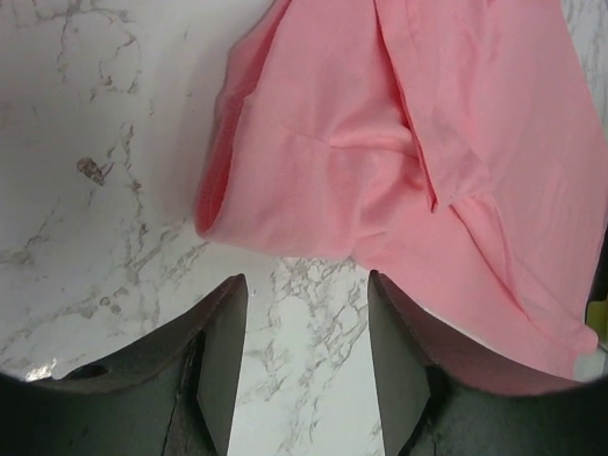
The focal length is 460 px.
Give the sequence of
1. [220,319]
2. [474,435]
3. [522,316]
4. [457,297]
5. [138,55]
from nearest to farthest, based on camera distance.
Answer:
[474,435], [220,319], [138,55], [457,297], [522,316]

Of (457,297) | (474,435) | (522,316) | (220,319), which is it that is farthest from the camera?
(522,316)

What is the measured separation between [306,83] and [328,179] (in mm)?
42

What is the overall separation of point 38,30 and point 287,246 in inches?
4.39

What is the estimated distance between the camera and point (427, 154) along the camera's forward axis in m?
0.245

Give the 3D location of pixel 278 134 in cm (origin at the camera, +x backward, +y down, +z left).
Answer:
(-17.9, -3.7, 1.0)

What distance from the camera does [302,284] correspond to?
0.225 m

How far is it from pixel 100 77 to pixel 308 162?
82 millimetres

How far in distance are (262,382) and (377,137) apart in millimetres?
130

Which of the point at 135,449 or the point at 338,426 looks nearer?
the point at 135,449

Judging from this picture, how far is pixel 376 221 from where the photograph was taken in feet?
0.744

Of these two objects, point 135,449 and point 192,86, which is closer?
point 135,449

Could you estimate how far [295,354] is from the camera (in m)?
0.226

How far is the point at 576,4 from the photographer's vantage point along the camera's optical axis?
18.18 inches

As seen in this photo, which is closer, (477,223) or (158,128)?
(158,128)

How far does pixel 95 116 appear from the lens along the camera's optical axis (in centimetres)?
15.1

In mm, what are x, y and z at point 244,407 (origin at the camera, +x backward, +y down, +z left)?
(-207, 82, 27)

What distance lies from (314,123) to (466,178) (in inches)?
4.97

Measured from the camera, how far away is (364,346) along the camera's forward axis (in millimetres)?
264

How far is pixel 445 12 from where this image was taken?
28.9 cm

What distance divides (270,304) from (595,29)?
531mm

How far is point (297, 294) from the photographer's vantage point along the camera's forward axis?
22.3 cm

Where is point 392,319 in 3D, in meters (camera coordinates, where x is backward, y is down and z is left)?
(-0.107, 0.022, -0.021)
